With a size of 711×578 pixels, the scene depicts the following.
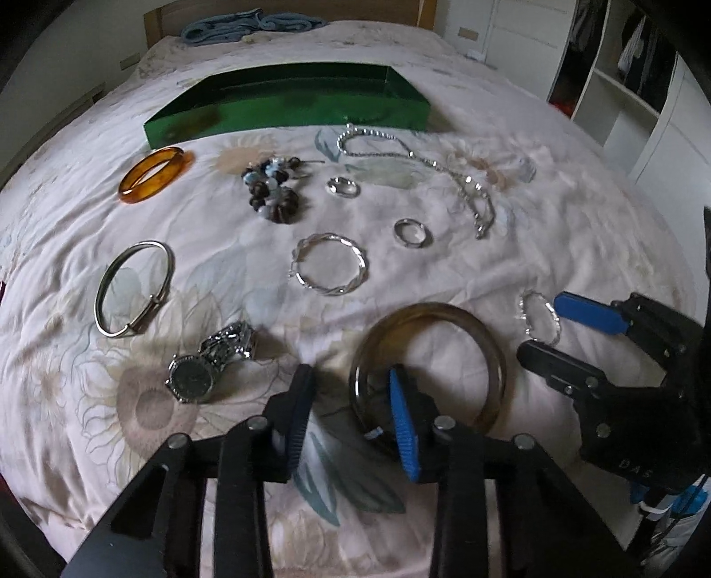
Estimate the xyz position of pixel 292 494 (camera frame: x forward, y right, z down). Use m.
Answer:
(0.086, -0.024, 0.077)

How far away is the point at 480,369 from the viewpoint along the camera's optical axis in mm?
119

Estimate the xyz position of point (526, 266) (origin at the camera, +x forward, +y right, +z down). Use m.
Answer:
(0.153, 0.115, -0.021)

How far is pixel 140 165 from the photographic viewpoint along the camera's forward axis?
18.7cm

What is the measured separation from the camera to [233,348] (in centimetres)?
11.5

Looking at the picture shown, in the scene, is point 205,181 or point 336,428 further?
point 205,181

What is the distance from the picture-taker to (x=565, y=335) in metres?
0.131

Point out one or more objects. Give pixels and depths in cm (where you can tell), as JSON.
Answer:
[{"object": "silver cuff", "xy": [133, 287], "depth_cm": 13.0}, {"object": "wardrobe", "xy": [622, 67]}, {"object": "wide brown bangle", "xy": [445, 315]}, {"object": "bead bracelet", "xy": [273, 187]}, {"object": "watch", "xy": [209, 363], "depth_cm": 10.9}, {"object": "green tray", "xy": [285, 117], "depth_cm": 21.2}]

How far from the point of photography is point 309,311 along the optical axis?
0.126m

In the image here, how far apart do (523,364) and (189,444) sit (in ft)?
0.491

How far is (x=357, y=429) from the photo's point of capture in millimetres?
103

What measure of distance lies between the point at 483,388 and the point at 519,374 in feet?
0.081

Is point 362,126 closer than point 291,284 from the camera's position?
No

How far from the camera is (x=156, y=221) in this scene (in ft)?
0.503

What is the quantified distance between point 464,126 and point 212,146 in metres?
0.276

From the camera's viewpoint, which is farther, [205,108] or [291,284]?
[205,108]

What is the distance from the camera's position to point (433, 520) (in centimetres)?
8.6

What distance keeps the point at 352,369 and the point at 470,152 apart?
0.762 ft
